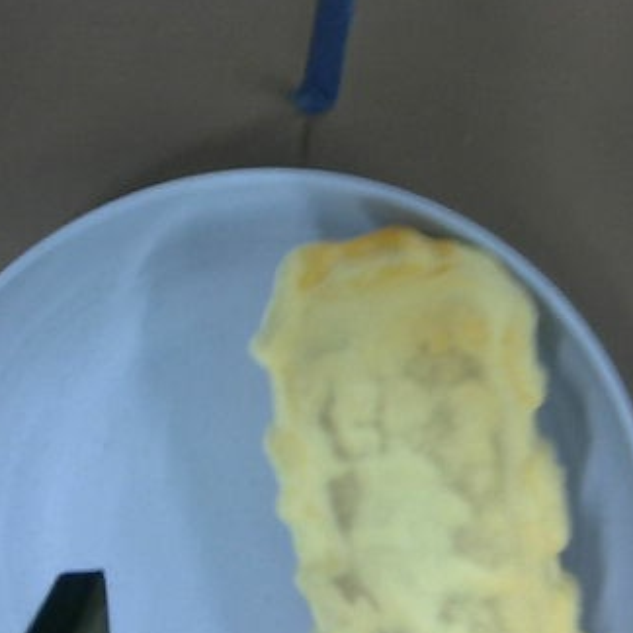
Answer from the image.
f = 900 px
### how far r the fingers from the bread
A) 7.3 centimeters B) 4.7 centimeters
B

